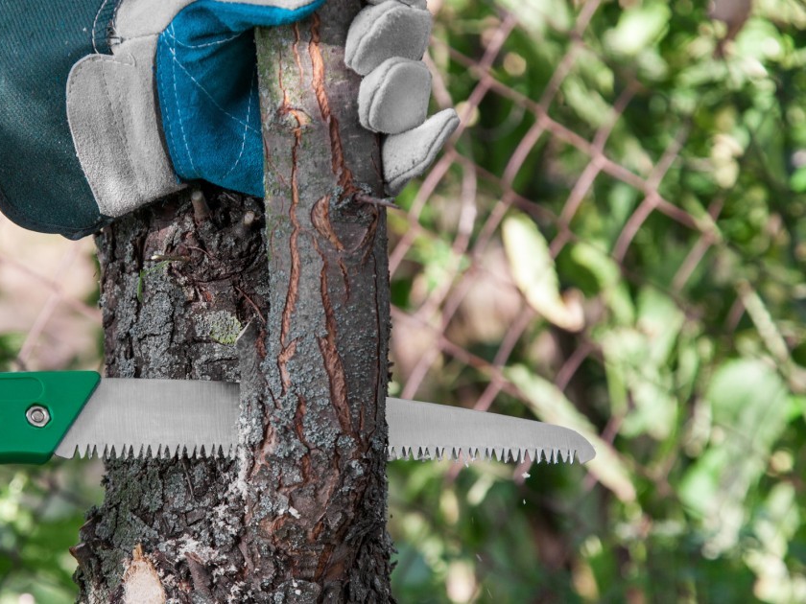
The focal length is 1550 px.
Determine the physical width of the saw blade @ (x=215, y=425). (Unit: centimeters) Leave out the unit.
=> 2.6
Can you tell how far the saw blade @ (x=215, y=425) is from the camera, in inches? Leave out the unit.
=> 21.7
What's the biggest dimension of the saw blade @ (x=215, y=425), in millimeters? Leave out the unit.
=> 192
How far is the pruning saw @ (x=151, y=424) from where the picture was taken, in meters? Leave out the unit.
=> 0.564
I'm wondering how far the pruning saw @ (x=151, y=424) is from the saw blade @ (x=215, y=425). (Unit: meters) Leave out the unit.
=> 0.027
